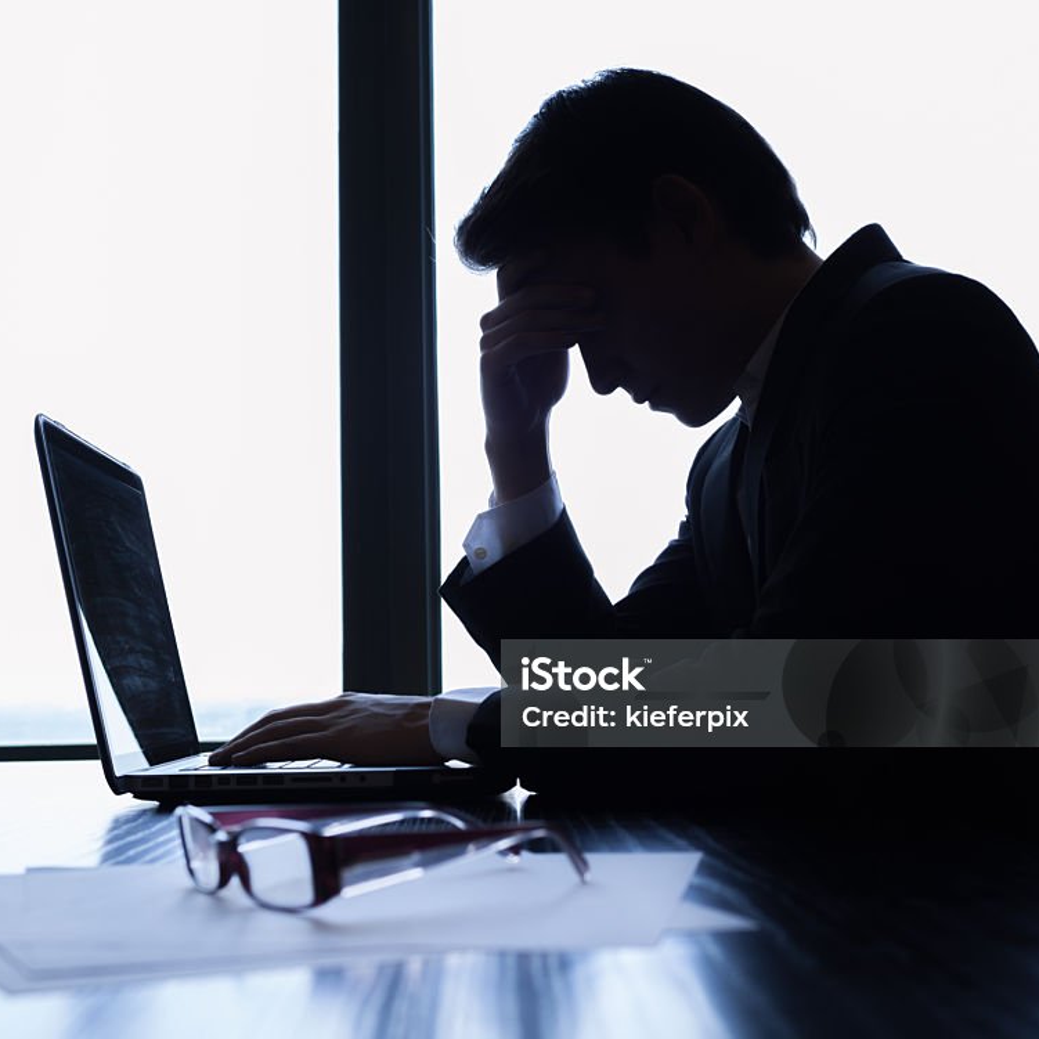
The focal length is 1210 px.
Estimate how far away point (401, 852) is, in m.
0.442
